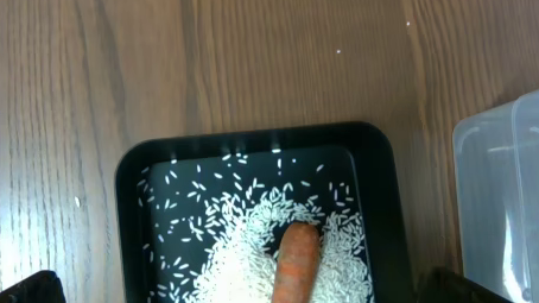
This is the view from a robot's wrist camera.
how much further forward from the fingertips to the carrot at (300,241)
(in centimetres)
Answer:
13.7 cm
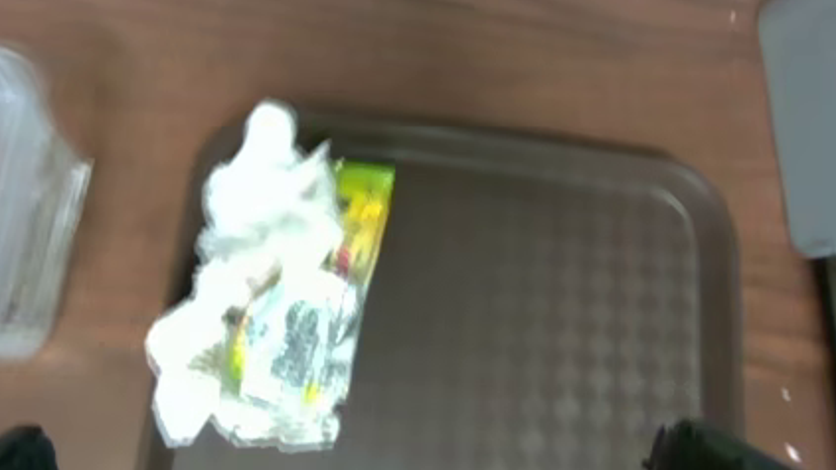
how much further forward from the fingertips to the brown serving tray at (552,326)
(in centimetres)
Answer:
22.1 cm
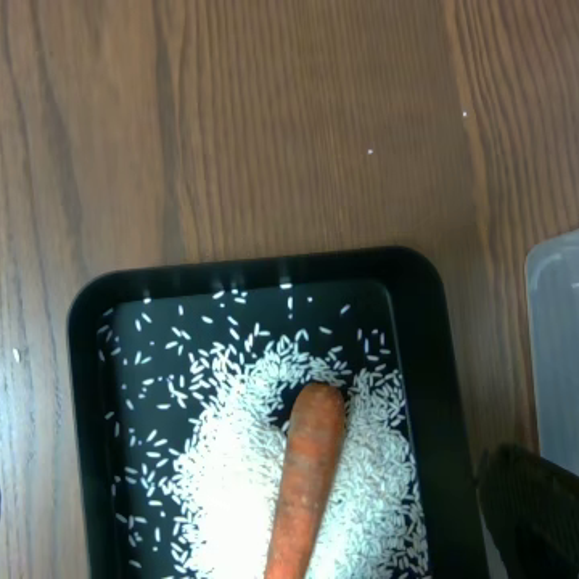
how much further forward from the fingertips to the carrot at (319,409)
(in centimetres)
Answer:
14.0 cm
